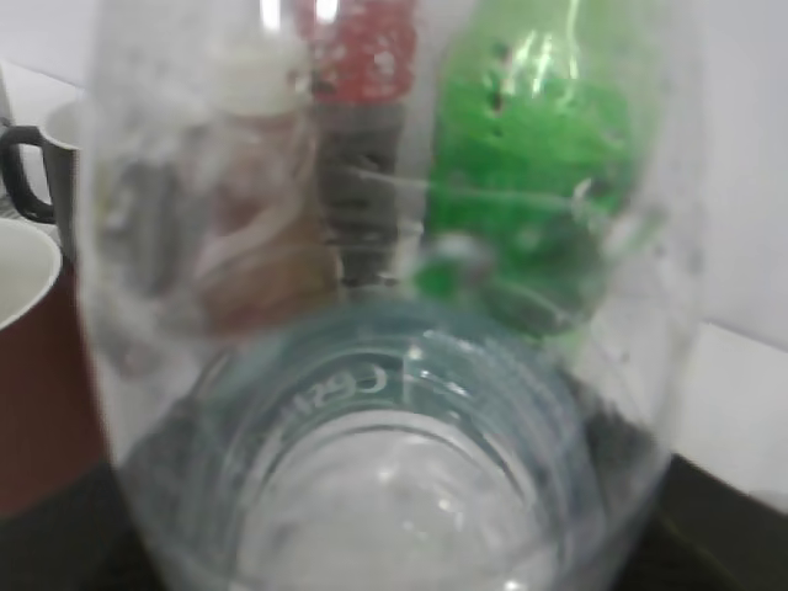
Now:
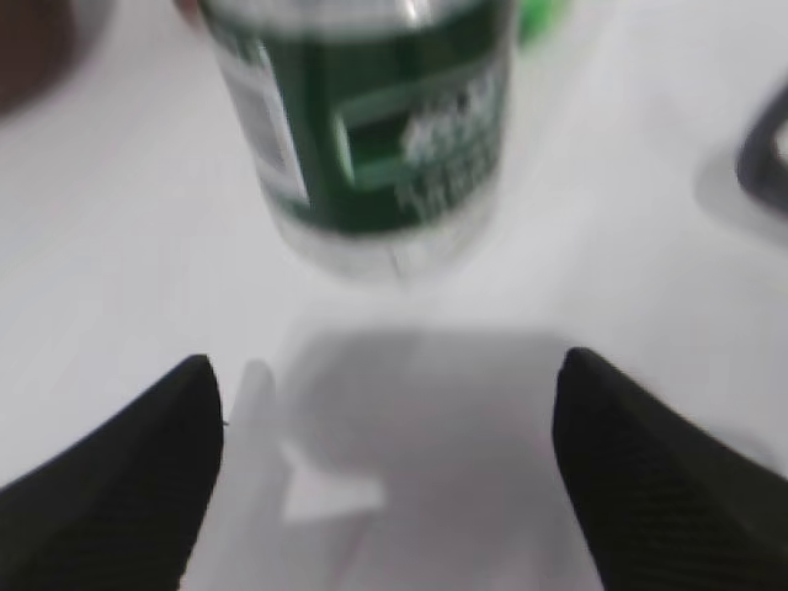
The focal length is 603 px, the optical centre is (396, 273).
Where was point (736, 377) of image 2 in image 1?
out of view
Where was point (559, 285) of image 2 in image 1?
out of view
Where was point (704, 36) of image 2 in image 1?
[657, 335]
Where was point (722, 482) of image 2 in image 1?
on the gripper
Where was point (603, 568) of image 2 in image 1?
on the gripper
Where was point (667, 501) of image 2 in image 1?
on the gripper
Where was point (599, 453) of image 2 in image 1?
on the gripper
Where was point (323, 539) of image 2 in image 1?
out of view
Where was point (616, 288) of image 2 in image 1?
out of view
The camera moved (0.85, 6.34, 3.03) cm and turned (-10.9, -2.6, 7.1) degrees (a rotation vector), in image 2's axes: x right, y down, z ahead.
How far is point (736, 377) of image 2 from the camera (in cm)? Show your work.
Same point in image 1: out of view, so can't triangulate
Estimated depth: about 15.5 cm
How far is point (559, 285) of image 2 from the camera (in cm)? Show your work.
Same point in image 1: out of view, so can't triangulate
Estimated depth: about 18.0 cm
